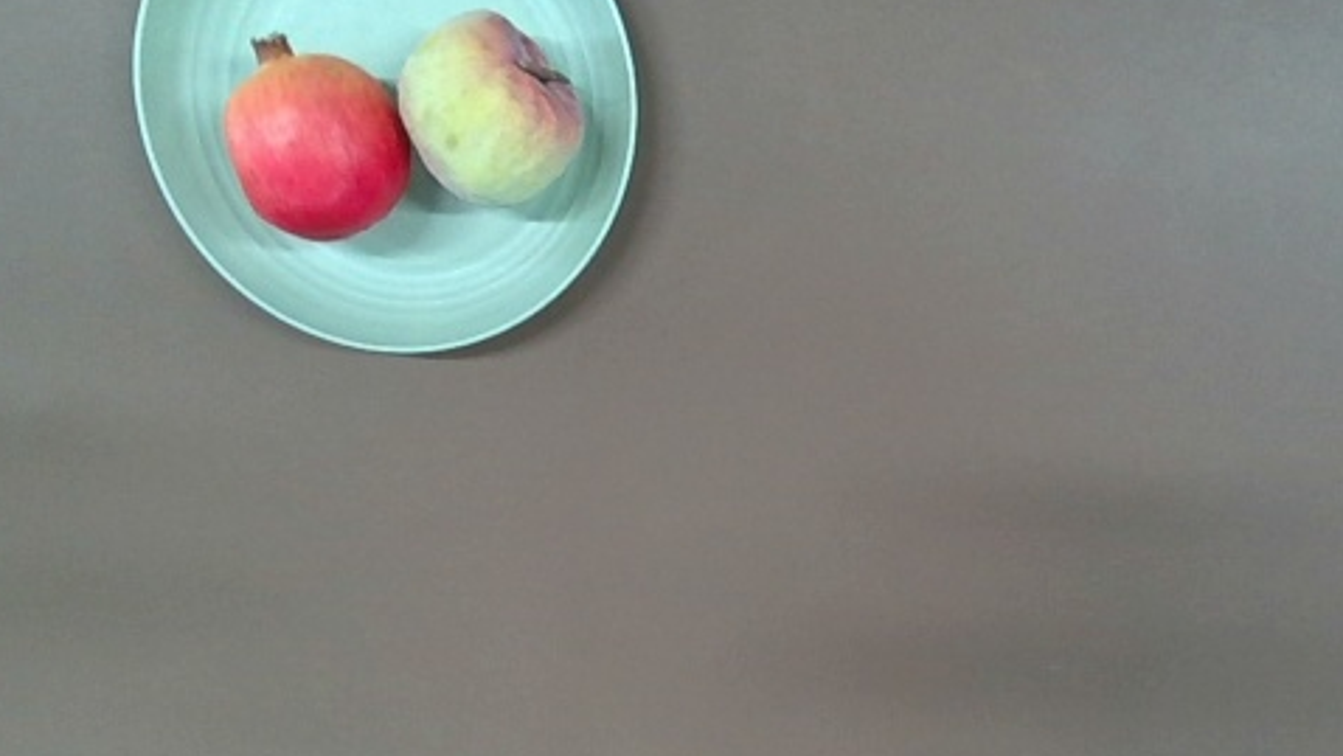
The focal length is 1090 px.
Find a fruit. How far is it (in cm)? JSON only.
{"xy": [316, 136], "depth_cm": 44.4}
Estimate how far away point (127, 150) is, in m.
0.519
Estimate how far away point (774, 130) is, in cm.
52.4
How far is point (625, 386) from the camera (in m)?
0.556
